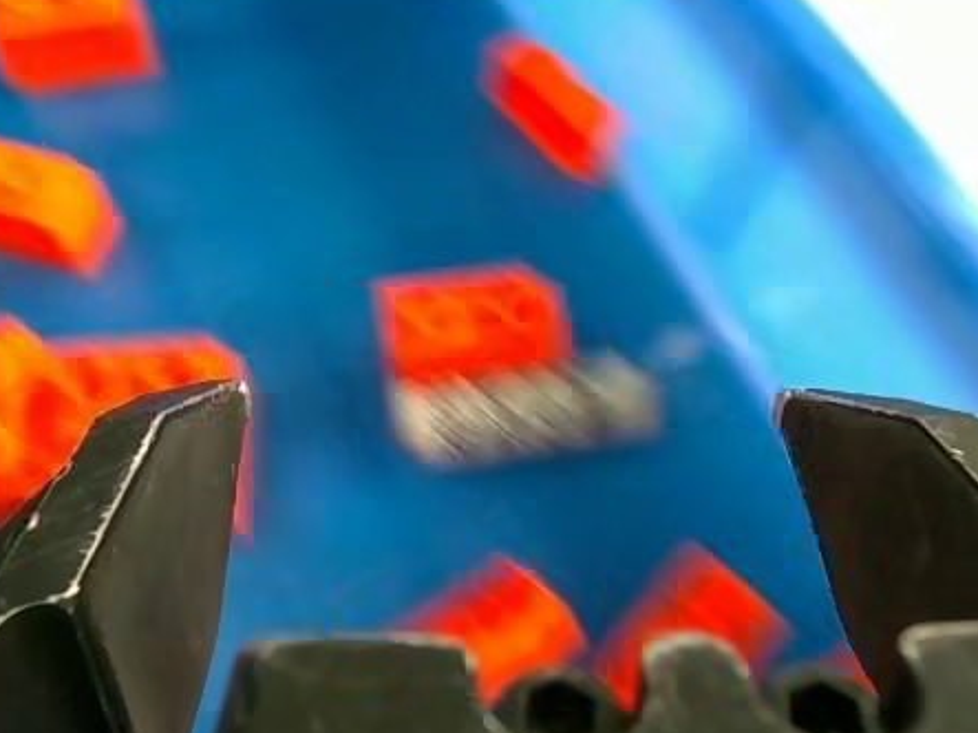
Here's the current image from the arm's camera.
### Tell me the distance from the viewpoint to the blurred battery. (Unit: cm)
17.2 cm

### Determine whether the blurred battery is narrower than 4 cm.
yes

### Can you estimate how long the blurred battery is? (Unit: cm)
5.3 cm

